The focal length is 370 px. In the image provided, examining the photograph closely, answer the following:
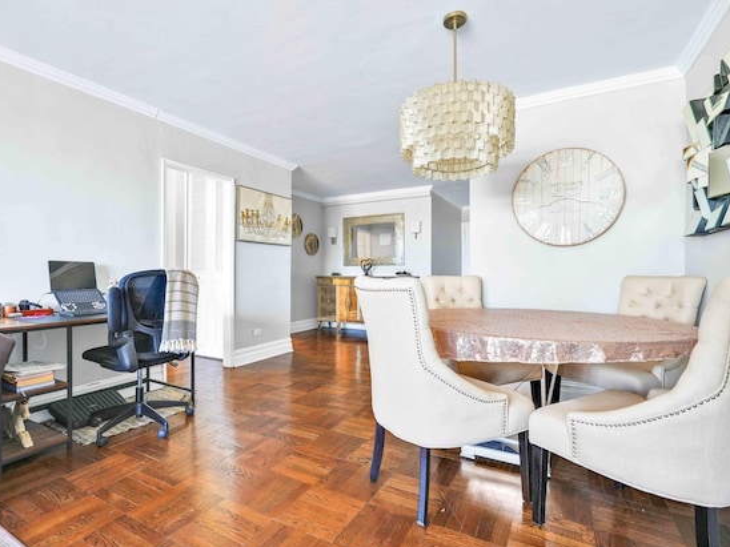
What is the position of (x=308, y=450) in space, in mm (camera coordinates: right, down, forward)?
(-318, 982, 2039)

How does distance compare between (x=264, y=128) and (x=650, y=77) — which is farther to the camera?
(x=264, y=128)

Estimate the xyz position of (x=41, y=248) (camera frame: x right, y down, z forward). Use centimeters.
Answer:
(-214, -17, 236)

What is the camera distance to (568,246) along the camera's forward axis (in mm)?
2845

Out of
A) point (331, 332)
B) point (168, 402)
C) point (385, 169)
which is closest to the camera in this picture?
point (168, 402)

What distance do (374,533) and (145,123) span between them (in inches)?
130

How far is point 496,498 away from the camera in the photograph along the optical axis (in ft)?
5.36

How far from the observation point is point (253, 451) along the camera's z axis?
2004 millimetres

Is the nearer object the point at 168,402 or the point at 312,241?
the point at 168,402

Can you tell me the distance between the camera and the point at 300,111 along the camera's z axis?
3.07 m

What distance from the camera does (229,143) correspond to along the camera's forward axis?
3699 millimetres

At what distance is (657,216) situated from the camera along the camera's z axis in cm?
263

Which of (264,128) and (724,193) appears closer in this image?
(724,193)

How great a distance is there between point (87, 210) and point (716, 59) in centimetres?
404

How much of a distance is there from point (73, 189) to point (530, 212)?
11.1 feet

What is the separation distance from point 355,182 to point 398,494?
4424mm

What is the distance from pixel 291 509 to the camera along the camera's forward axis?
1526mm

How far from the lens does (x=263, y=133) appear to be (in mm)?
3537

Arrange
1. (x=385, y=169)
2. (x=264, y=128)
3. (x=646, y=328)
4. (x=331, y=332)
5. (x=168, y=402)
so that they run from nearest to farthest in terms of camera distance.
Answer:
(x=646, y=328), (x=168, y=402), (x=264, y=128), (x=385, y=169), (x=331, y=332)

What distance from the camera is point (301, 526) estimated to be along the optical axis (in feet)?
4.66

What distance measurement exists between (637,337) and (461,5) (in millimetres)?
1745

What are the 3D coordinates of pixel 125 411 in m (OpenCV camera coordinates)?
(-1.47, 0.85, 2.20)

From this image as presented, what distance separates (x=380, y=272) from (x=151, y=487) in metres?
4.77
